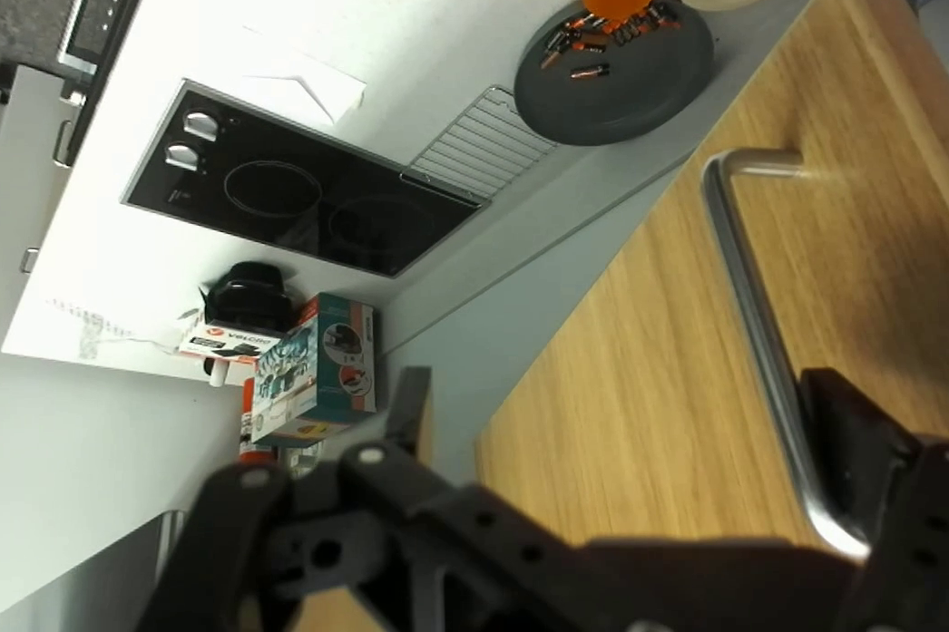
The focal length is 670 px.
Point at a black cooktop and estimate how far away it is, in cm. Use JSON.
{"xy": [246, 175], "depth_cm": 99.6}
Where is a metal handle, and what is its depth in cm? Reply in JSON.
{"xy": [787, 402], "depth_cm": 14.9}
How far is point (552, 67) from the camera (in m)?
0.849
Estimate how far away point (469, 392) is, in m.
1.182
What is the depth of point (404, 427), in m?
0.127
